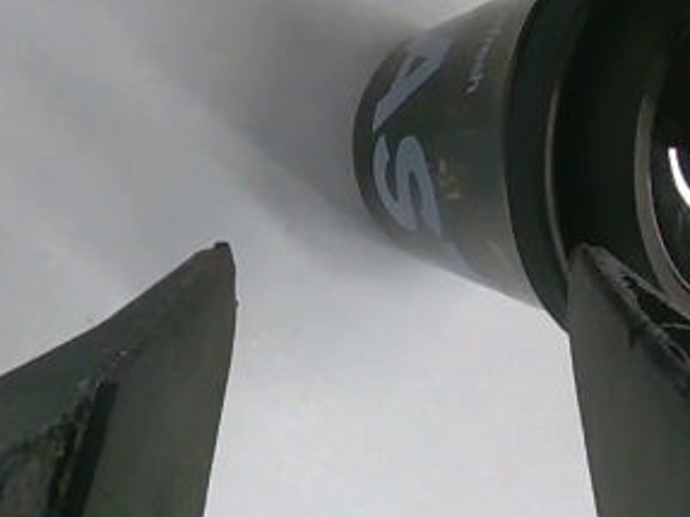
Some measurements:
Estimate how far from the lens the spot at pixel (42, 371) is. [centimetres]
~10.0 cm
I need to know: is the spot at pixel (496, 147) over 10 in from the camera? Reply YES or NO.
NO
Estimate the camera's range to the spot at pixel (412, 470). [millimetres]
~273 mm
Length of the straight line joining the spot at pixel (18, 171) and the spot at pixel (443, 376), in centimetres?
~13.0 cm
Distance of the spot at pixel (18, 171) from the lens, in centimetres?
~22.1 cm
